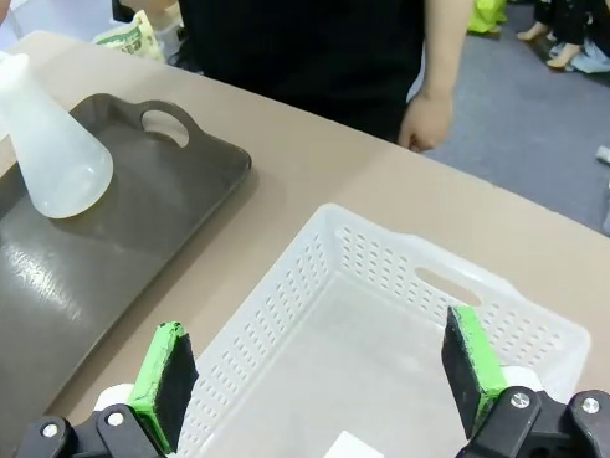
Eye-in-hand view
### i need the depth for the flask located at [46, 157]
A rough figure will do.
approximately 38 cm

### i need the depth for pixel [537, 404]
A rough figure will do.
approximately 8 cm

### i need the depth for the tray located at [62, 288]
A rough figure will do.
approximately 40 cm

